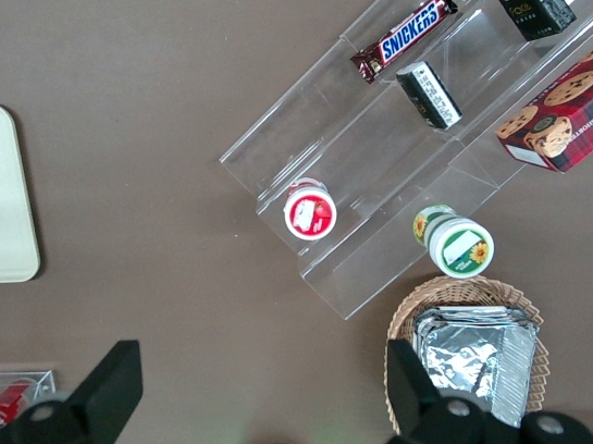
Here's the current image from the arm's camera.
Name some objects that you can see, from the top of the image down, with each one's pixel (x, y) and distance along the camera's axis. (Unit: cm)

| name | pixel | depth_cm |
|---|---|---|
| chocolate candy bar | [420, 83] | 40.6 |
| white jar red label | [310, 213] | 40.8 |
| white round object | [460, 247] | 36.8 |
| white jar green label | [465, 251] | 36.8 |
| wicker basket | [441, 291] | 61.6 |
| silver foil package | [484, 355] | 58.3 |

